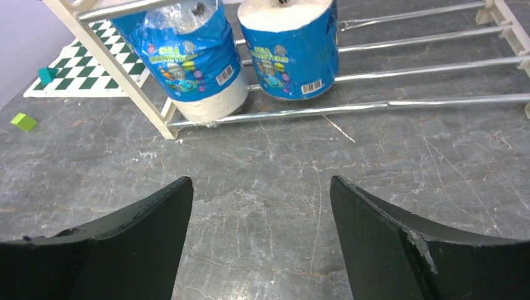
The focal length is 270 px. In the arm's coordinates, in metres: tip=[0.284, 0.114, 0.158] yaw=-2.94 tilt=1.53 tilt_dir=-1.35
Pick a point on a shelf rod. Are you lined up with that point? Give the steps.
Shelf rod: at (517, 98)
Going straight down, the gripper lands at: (299, 255)
Error right in the picture ≈ 0.235 m
Error up in the picture ≈ 0.129 m
Picture right, in the arm's axes = (cos(yaw), sin(yaw)) = (cos(-2.94), sin(-2.94)) = (-0.980, -0.200)
Picture up, in the arm's axes = (-sin(yaw), cos(yaw)) = (0.200, -0.980)
Move = error right · picture right + error up · picture up = 0.235 · (-0.980, -0.200) + 0.129 · (0.200, -0.980) = (-0.204, -0.173) m
Target = tip + move = (0.284, 0.114) + (-0.204, -0.173) = (0.080, -0.059) m
Distance to move = √((-0.204)² + (-0.173)²) = 0.267 m
Lined up (within 0.02 m)? 0.267 ≥ 0.02, so no
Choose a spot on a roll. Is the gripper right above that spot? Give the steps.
Roll: at (287, 26)
Going straight down, the gripper lands at: (299, 255)
Error right in the picture ≈ 0.021 m, after correcting for the viewing angle (in raw pixels, the point is left of the landing spot)
Error up in the picture ≈ 0.176 m
Picture right, in the arm's axes = (cos(yaw), sin(yaw)) = (cos(-2.94), sin(-2.94)) = (-0.980, -0.200)
Picture up, in the arm's axes = (-sin(yaw), cos(yaw)) = (0.200, -0.980)
Move = error right · picture right + error up · picture up = 0.021 · (-0.980, -0.200) + 0.176 · (0.200, -0.980) = (0.015, -0.177) m
Target = tip + move = (0.284, 0.114) + (0.015, -0.177) = (0.299, -0.063) m
Distance to move = √(0.015² + (-0.177)²) = 0.178 m
Lined up (within 0.02 m)? 0.178 ≥ 0.02, so no
